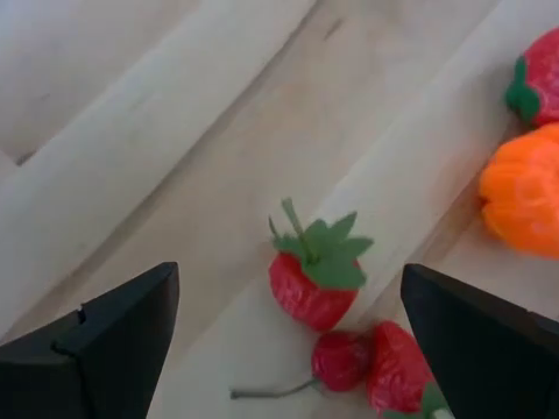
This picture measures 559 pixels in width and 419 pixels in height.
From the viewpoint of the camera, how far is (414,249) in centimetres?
16.2

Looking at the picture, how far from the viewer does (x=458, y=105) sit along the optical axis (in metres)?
0.17

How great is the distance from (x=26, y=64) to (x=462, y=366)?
162 mm

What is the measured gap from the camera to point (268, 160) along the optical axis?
0.15 m

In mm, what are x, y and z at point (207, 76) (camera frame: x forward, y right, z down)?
(145, -28, -52)

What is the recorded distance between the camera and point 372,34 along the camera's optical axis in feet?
0.54

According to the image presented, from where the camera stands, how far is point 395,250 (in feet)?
0.53

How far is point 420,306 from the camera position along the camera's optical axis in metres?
0.10

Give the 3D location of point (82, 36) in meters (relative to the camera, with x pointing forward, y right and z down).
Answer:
(0.134, -0.072, -0.063)

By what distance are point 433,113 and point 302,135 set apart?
6.2cm

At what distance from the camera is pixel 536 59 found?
15.7 centimetres

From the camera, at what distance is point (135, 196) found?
0.444 feet

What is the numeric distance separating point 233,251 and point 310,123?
0.197 ft

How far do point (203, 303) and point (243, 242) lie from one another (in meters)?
0.03

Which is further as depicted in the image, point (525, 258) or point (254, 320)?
point (525, 258)

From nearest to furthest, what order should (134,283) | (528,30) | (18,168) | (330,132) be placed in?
1. (134,283)
2. (18,168)
3. (330,132)
4. (528,30)

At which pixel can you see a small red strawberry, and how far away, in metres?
(316, 279), 0.125 metres

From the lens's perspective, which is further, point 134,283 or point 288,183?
point 288,183
